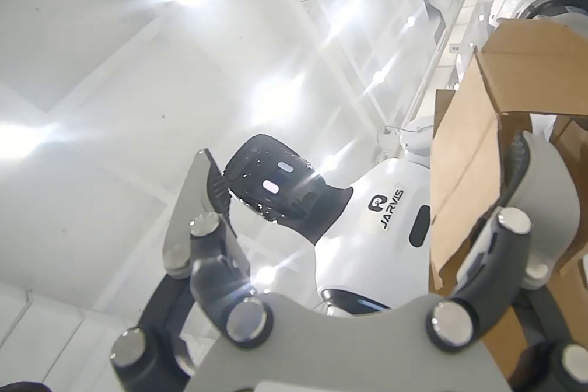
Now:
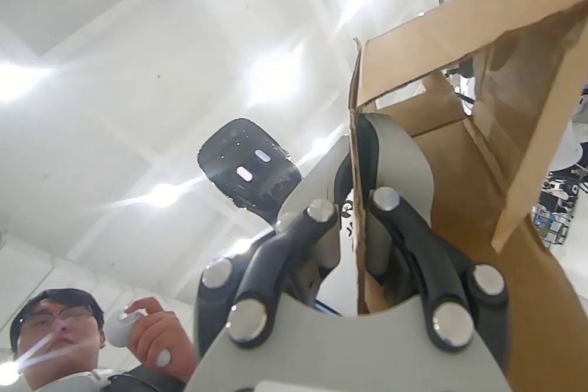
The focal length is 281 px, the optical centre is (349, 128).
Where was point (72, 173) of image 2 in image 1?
[90, 222]
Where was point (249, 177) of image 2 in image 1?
[275, 189]
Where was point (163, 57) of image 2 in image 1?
[165, 96]
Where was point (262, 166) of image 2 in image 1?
[286, 177]
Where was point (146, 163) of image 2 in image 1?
[161, 203]
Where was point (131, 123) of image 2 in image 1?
[142, 165]
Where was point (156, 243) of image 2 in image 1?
hidden
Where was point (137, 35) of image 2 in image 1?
[138, 78]
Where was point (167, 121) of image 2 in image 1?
[177, 157]
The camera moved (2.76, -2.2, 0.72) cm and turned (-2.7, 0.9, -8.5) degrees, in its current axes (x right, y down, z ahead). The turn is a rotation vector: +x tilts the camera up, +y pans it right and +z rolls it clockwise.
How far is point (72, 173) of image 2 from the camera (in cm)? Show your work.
In image 1: (90, 222)
Lens distortion: too large to triangulate
Depth ~ 246.4 cm
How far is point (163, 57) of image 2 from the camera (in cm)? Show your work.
In image 1: (165, 96)
Lens distortion: too large to triangulate
Depth ~ 278.1 cm
